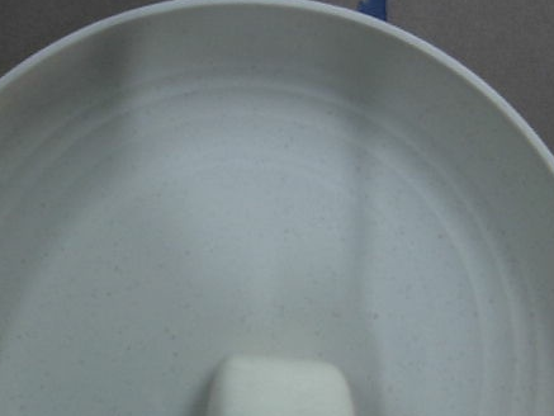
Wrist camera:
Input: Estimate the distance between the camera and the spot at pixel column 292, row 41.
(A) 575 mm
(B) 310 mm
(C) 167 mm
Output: (C)
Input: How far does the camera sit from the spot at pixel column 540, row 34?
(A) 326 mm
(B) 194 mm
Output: (B)
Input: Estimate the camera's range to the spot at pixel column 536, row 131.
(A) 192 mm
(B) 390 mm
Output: (A)
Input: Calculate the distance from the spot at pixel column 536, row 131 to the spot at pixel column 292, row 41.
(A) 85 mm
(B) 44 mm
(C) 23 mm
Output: (A)
